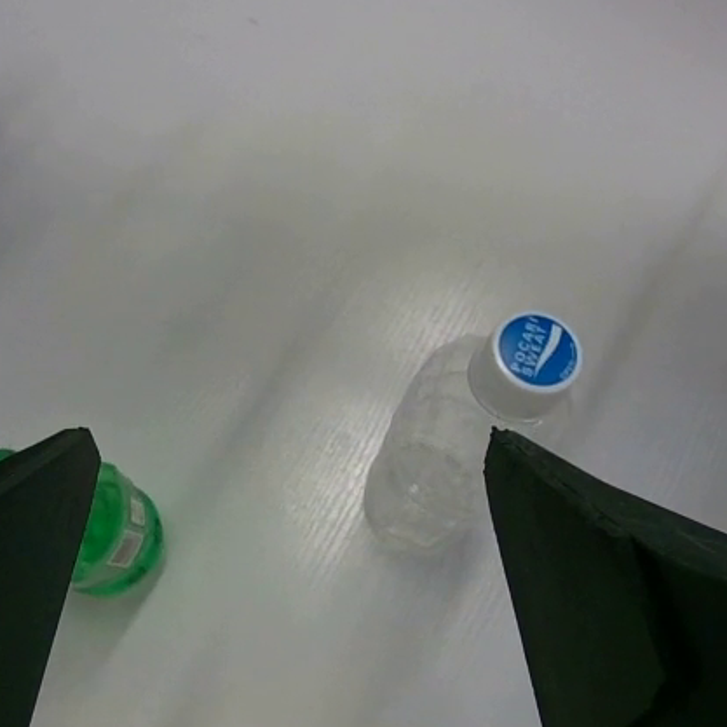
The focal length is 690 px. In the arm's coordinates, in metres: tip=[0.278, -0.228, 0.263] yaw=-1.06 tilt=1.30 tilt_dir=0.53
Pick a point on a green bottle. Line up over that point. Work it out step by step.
Green bottle: pixel (124, 539)
Spot straight below the gripper: (333, 584)
Error right in the image ≈ -0.090 m
Error up in the image ≈ 0.009 m
Image right, in the arm's axes = (cos(yaw), sin(yaw)) = (cos(-1.06), sin(-1.06)) = (0.489, -0.872)
Image up, in the arm's axes = (-sin(yaw), cos(yaw)) = (0.872, 0.489)
Move = error right × image right + error up × image up = -0.090 × (0.489, -0.872) + 0.009 × (0.872, 0.489) = (-0.036, 0.083) m
Goal = tip + move = (0.278, -0.228) + (-0.036, 0.083) = (0.242, -0.145) m
Distance to move = √((-0.036)² + 0.083²) = 0.090 m
Lined up to begin with (within 0.02 m)? 0.090 ≥ 0.02, so no
